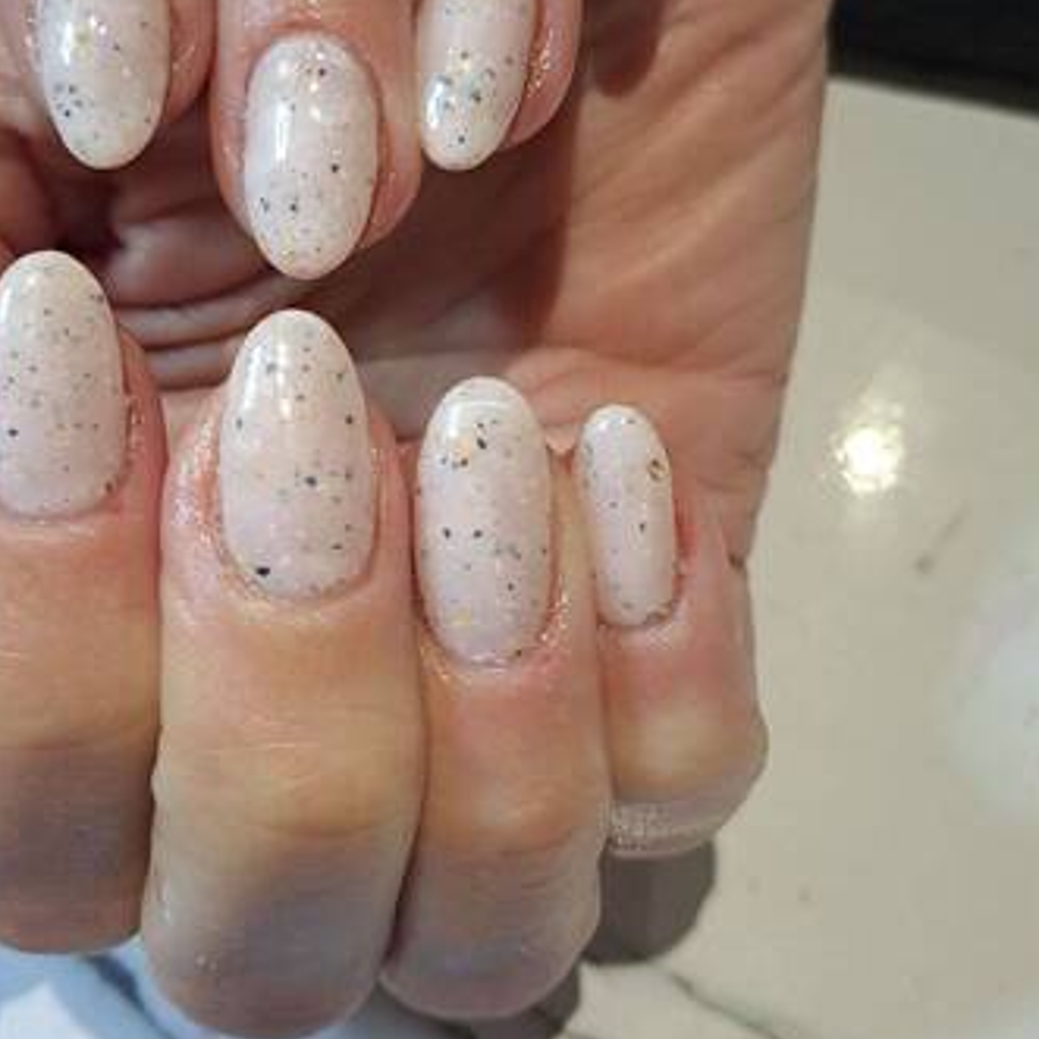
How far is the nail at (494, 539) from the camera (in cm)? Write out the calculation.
Opposite edges: (485, 378), (485, 665)
Physical span ≈ 2.5 cm
Span in pixels = 665 - 378 = 287 px
Focal length ≈ 1360 px
Depth = focal length × physical span / span in pixels = 1360 × 2.5 / 287 = 11.8 cm
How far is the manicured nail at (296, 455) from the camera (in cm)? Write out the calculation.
Opposite edges: (294, 310), (292, 601)
Physical span ≈ 2.5 cm
Span in pixels = √((294 - 292)² + (601 - 310)²) = 291 px
Depth = focal length × physical span / span in pixels = 1360 × 2.5 / 291 = 11.7 cm
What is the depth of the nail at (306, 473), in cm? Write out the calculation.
Opposite edges: (294, 310), (292, 601)
Physical span ≈ 2.5 cm
Span in pixels = √((294 - 292)² + (601 - 310)²) = 291 px
Depth = focal length × physical span / span in pixels = 1360 × 2.5 / 291 = 11.7 cm
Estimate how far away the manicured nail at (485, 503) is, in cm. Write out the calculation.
Opposite edges: (485, 378), (485, 665)
Physical span ≈ 2.5 cm
Span in pixels = 665 - 378 = 287 px
Depth = focal length × physical span / span in pixels = 1360 × 2.5 / 287 = 11.8 cm
